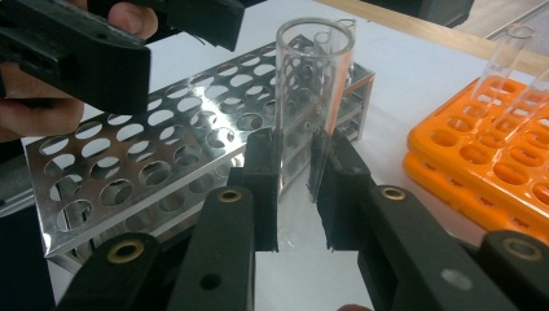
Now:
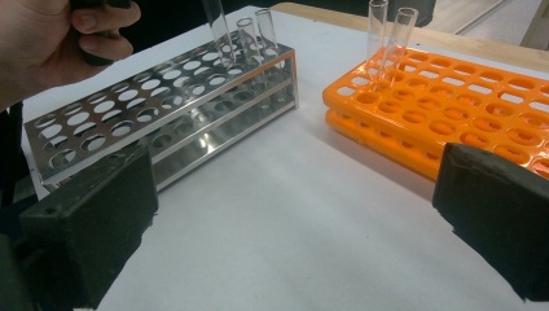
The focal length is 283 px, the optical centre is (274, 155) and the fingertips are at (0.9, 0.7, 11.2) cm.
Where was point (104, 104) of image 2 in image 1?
[129, 128]
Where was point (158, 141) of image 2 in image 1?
[196, 184]
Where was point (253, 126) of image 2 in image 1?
[307, 161]
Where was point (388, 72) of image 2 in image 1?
[497, 116]
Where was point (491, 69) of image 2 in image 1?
out of view
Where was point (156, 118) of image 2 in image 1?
[201, 163]
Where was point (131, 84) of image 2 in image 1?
[163, 100]
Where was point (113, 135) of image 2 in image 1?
[143, 184]
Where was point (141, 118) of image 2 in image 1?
[181, 160]
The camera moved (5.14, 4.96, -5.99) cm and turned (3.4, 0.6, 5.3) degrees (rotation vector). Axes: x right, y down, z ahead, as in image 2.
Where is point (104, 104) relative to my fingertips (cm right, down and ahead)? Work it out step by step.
Match in image 1: (129, 128)
Lens distortion: small
With the camera's turn undone = (129, 128) rotated by (-3.4, -0.6, -5.3) degrees = (125, 158)
Parallax in y = 158 - 104 = 54 px
Pixels from centre = 158 - 155 = 3 px
Depth = (focal length * move down - pixels from centre * move ahead) / parallax = (283 * 4.96 - 3 * (-5.99)) / 54 = (1403.68 - (-17.97)) / 54 = 1421.65 / 54 = 26.3 cm
Right of the camera ~ -16.0 cm
Down from the camera ~ -4.8 cm
Offset = (right, down, depth) - fingertips = (-16.0, -4.8, 26.3) - (0.9, 0.7, 11.2) = (-16.9, -5.5, 15.1) cm
Is that point where the fingertips would close? no
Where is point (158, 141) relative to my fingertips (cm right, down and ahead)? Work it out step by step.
Match in image 1: (196, 184)
Lens distortion: small
With the camera's turn undone = (196, 184) rotated by (-3.4, -0.6, -5.3) degrees = (196, 209)
Parallax in y = 209 - 141 = 68 px
Pixels from centre = 209 - 155 = 54 px
Depth = (focal length * move down - pixels from centre * move ahead) / parallax = (283 * 4.96 - 54 * (-5.99)) / 68 = (1403.68 - (-323.46)) / 68 = 1727.14 / 68 = 25.4 cm
Right of the camera = (x - centre x) * depth / focal length = (158 - 274) * 25.4 / 283 = -10.4 cm
Down from the camera = (y - centre y) * depth / focal length = (141 - 155) * 25.4 / 283 = -1.3 cm
Offset = (right, down, depth) - fingertips = (-10.4, -1.3, 25.4) - (0.9, 0.7, 11.2) = (-11.3, -2.0, 14.2) cm
Is that point where the fingertips would close? no
